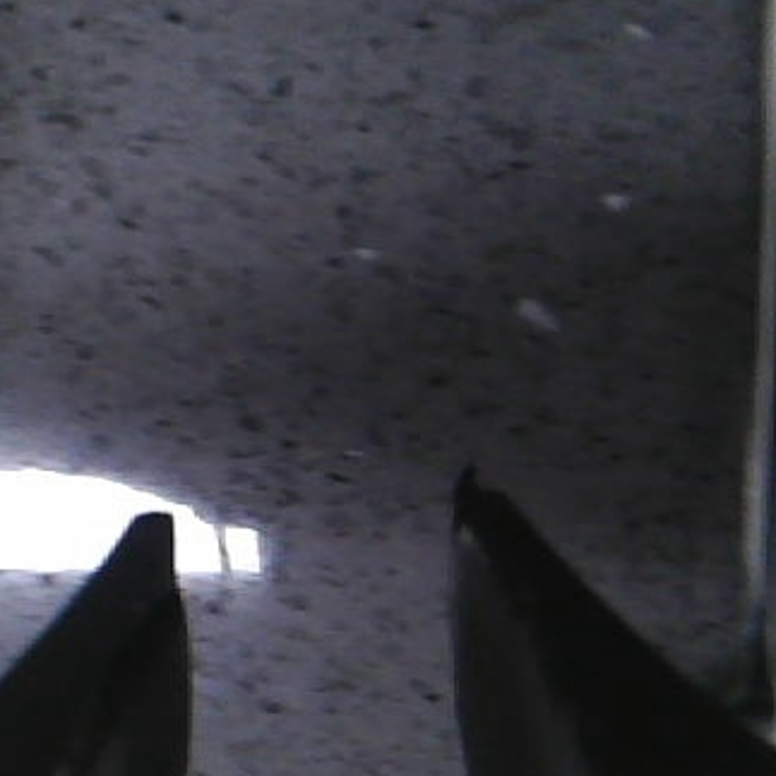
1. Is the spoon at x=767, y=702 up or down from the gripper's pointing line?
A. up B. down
B
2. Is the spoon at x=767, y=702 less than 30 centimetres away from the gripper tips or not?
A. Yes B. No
A
